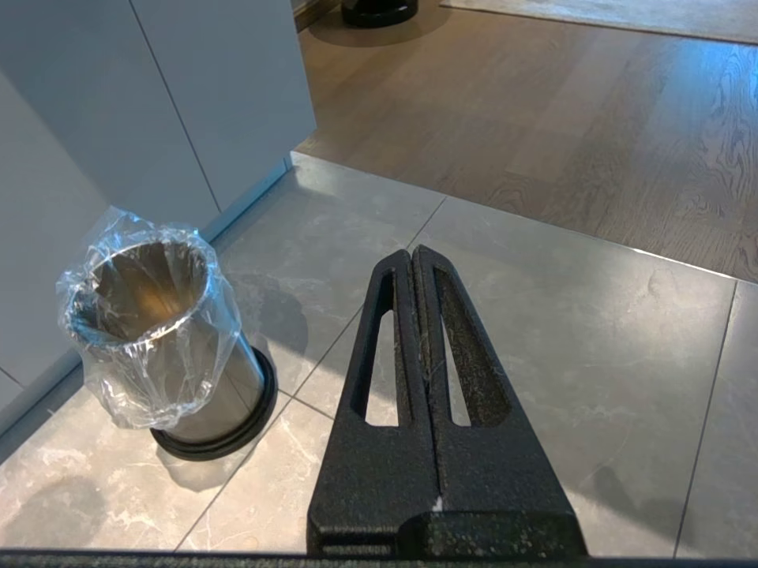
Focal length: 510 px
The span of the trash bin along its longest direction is 401 mm.
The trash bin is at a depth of 635 mm.
